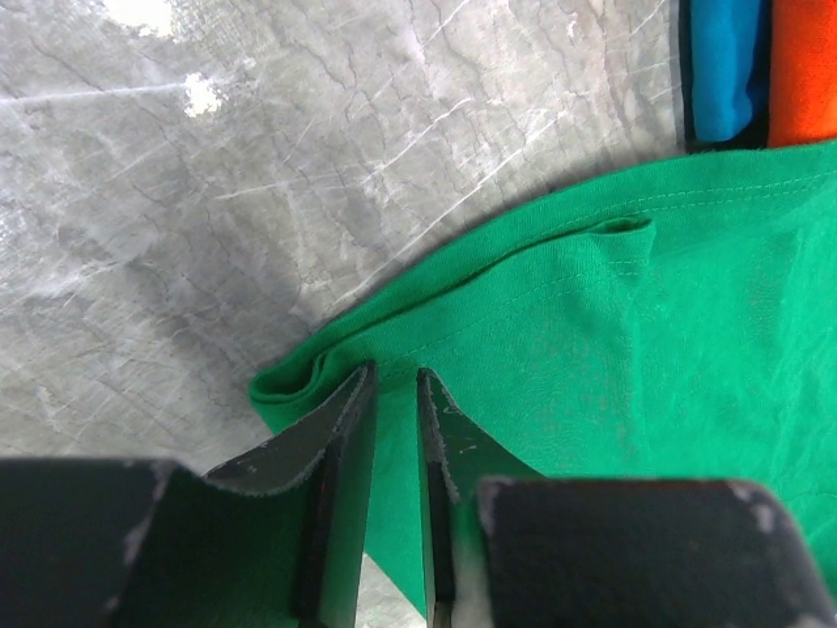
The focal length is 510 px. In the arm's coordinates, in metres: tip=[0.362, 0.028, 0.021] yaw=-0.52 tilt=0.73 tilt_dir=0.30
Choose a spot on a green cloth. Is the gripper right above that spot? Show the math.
Green cloth: at (632, 326)
Going straight down, the gripper lands at: (390, 373)
Gap right in the image ~ 0.100 m
Gap up in the image ~ -0.002 m
Image right, in the arm's axes = (cos(yaw), sin(yaw)) = (cos(-0.52), sin(-0.52)) = (0.868, -0.497)
Image up, in the arm's axes = (-sin(yaw), cos(yaw)) = (0.497, 0.868)
Move = gap right * image right + gap up * image up = 0.100 * (0.868, -0.497) + (-0.002) * (0.497, 0.868) = (0.086, -0.051) m
Target = tip + move = (0.362, 0.028) + (0.086, -0.051) = (0.448, -0.023) m
Length of the move = sqrt(0.086**2 + (-0.051)**2) = 0.100 m
Lined up (within 0.02 m)? 0.100 >= 0.02, so no
